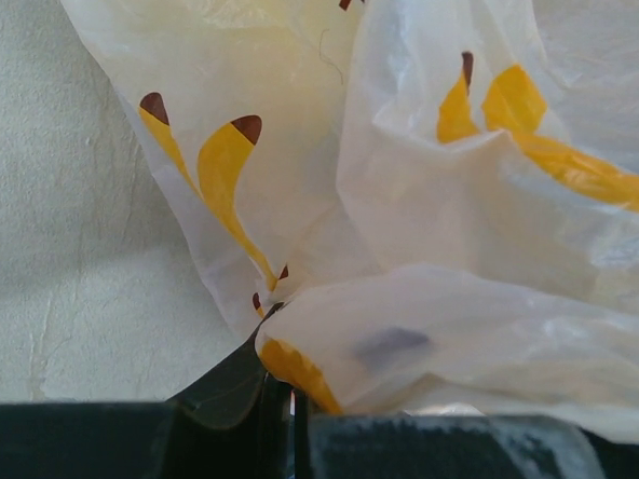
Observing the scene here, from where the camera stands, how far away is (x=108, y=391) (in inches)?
7.46

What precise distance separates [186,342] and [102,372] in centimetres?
3.4

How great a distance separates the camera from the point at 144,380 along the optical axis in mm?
196

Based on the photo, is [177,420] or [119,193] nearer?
[177,420]

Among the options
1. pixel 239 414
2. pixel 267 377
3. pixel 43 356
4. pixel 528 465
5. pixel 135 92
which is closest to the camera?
pixel 528 465

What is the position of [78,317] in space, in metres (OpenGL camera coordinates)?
(-0.090, -0.029, -0.172)

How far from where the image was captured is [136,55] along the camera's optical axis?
14.5cm

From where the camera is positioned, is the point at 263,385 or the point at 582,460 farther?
the point at 263,385

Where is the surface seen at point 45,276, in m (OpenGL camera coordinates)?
(-0.095, -0.013, -0.160)

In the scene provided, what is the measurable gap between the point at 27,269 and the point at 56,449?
0.488 ft

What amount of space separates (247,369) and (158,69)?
0.341ft

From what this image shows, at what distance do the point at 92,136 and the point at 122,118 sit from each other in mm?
11

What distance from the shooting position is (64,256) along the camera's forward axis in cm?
16.1

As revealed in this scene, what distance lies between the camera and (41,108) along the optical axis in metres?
0.142

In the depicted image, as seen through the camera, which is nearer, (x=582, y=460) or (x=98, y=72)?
(x=582, y=460)

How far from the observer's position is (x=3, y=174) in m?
0.143

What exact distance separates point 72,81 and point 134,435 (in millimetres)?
143

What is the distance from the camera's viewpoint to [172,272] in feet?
0.606

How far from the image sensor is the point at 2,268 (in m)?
0.152

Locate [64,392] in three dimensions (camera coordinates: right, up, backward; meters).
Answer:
(-0.100, -0.060, -0.179)

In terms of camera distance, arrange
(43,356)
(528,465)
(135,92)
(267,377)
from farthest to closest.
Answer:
(43,356) → (135,92) → (267,377) → (528,465)

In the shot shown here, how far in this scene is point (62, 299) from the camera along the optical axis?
166mm
